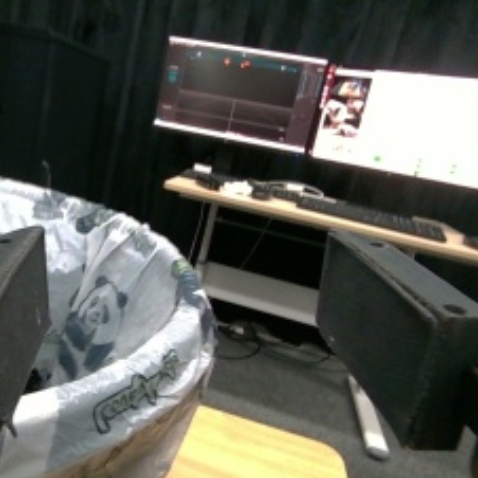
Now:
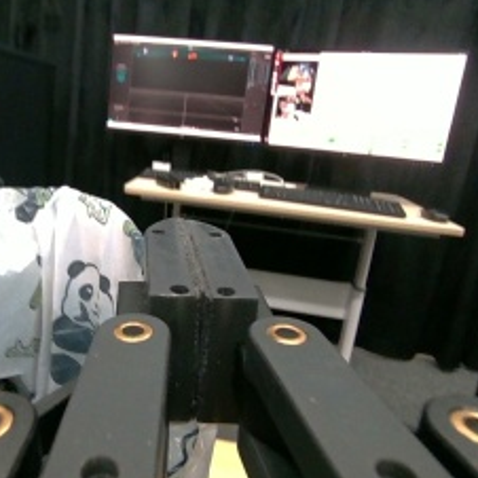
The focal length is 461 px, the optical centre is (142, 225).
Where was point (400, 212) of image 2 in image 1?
[441, 237]
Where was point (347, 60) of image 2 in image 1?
[403, 80]
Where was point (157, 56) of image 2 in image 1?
[210, 60]
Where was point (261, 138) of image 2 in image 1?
[305, 150]
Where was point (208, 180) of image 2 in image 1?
[247, 186]
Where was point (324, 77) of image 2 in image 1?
[376, 96]
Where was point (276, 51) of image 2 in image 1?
[329, 65]
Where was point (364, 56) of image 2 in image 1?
[420, 76]
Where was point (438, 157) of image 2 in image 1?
out of view
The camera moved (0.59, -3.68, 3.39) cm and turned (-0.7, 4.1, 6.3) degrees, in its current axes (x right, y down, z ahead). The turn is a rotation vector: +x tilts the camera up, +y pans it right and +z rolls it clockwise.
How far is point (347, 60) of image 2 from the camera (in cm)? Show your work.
Same point in image 1: (403, 80)
Lens distortion: small
Without the rotation = (403, 80) rotated by (0.7, -4.1, -6.3) degrees = (345, 54)
Disparity in y = 54 − 60 = -6 px, too small to triangulate
Estimated depth ≈ 155.8 cm
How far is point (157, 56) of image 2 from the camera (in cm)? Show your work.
Same point in image 1: (210, 60)
Lens distortion: small
Without the rotation = (210, 60) rotated by (0.7, -4.1, -6.3) degrees = (158, 50)
Disparity in y = 50 − 56 = -6 px, too small to triangulate
Estimated depth ≈ 173.0 cm
